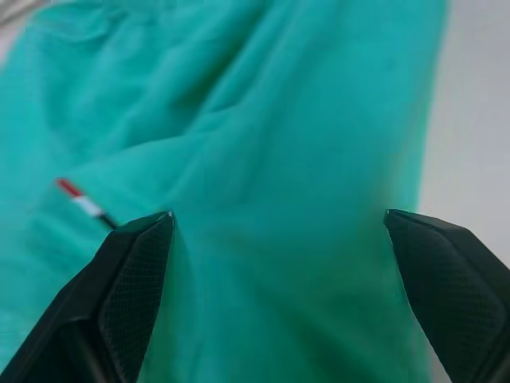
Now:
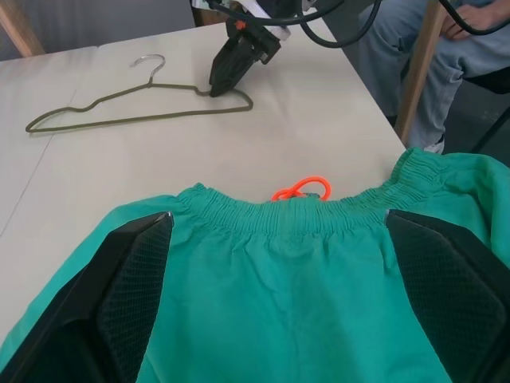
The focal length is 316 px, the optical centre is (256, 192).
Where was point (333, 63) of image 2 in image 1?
out of view
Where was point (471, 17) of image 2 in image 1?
out of view
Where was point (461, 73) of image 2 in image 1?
out of view
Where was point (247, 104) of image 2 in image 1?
out of view
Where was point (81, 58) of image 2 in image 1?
out of view
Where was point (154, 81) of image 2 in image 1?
out of view
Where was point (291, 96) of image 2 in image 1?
out of view
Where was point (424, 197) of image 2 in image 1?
out of view
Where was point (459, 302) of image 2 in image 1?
on the gripper
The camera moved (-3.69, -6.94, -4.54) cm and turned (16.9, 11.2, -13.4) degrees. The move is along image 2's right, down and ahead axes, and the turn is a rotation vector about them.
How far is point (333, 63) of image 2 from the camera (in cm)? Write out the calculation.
Match in image 1: out of view, so can't triangulate
Depth by eye ≈ 39.5 cm
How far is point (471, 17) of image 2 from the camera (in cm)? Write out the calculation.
Match in image 1: out of view, so can't triangulate
Depth by eye ≈ 80.0 cm
